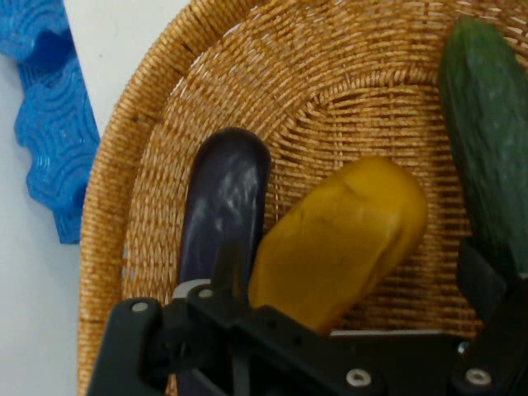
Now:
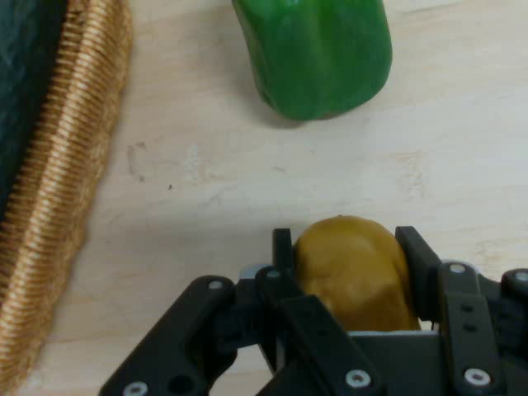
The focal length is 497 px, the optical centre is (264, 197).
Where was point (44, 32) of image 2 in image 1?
out of view
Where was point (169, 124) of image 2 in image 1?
out of view
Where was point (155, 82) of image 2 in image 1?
out of view
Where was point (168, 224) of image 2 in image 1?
out of view
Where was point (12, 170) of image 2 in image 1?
out of view
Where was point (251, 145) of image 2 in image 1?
out of view
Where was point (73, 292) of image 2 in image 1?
out of view
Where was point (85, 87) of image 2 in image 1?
out of view
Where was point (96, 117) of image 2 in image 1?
out of view
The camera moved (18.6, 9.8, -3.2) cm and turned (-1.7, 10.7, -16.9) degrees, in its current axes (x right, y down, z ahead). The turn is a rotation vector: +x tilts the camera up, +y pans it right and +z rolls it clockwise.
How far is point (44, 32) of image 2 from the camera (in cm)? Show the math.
Match in image 1: out of view, so can't triangulate
Depth by eye ~ 25.0 cm
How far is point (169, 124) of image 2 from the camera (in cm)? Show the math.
Match in image 1: out of view, so can't triangulate
Depth by eye ~ 27.0 cm
